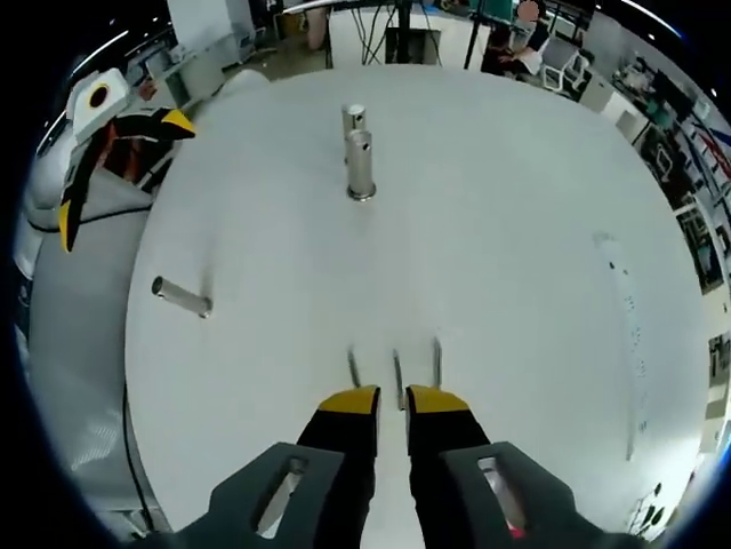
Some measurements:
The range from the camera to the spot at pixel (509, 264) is 18.7 cm.
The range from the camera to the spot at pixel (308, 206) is 20.6 cm.
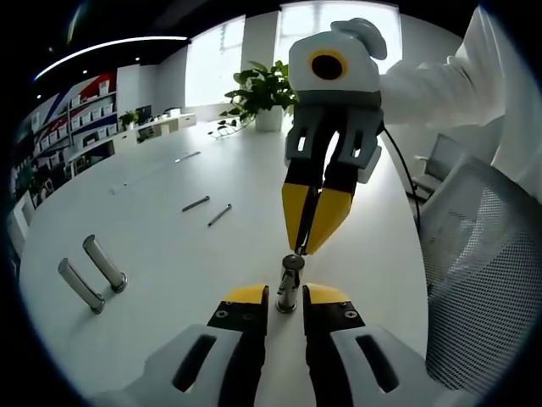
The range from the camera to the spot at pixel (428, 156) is 167.9 cm.
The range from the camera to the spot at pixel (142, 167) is 39.8 cm.
